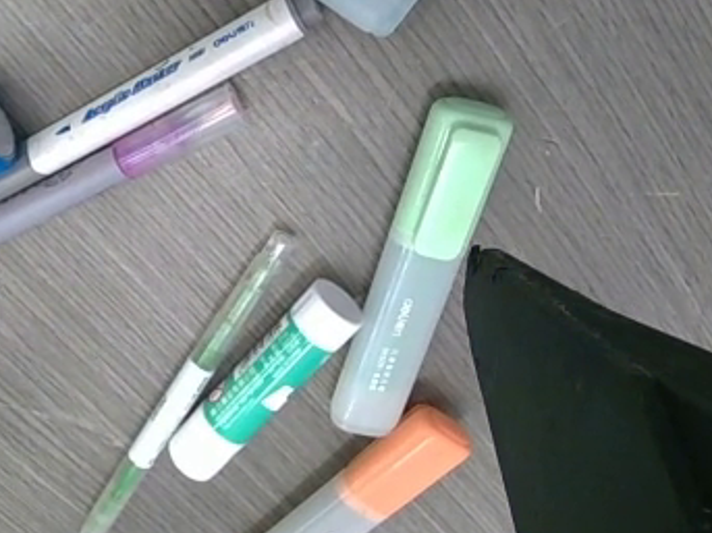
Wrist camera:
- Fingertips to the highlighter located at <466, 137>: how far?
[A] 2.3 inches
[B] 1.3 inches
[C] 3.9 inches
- C
